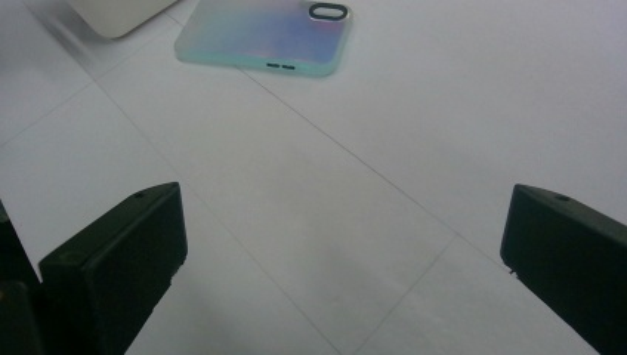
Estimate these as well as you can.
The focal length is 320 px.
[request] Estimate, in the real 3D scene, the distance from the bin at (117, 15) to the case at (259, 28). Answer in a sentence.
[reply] The actual distance between the bin at (117, 15) and the case at (259, 28) is close to 5.1 in.
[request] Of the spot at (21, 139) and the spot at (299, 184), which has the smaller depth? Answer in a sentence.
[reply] In the depth comparison of the spot at (21, 139) and the spot at (299, 184), the closer one is the spot at (299, 184).
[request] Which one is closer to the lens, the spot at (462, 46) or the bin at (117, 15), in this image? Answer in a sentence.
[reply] Looking at the spot at (462, 46) and the bin at (117, 15), the camera sits closer to the spot at (462, 46).
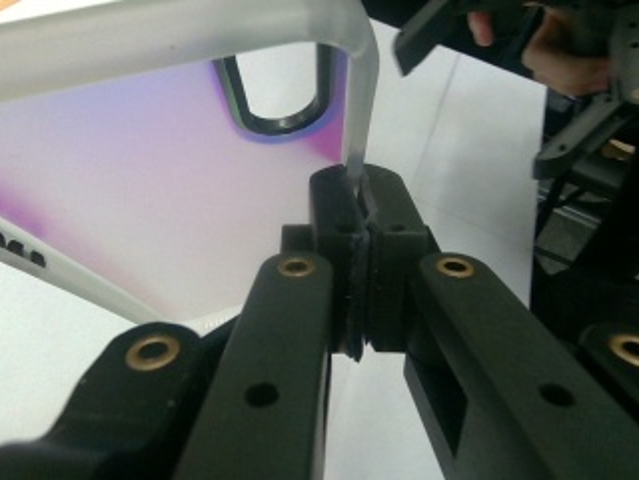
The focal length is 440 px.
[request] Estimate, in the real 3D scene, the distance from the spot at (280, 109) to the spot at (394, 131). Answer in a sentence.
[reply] The actual distance between the spot at (280, 109) and the spot at (394, 131) is close to 4.1 in.
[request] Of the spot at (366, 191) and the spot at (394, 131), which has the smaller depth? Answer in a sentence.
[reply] In the depth comparison of the spot at (366, 191) and the spot at (394, 131), the closer one is the spot at (366, 191).
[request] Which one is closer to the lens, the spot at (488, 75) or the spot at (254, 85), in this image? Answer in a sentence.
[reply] Looking at the spot at (488, 75) and the spot at (254, 85), the camera sits closer to the spot at (254, 85).
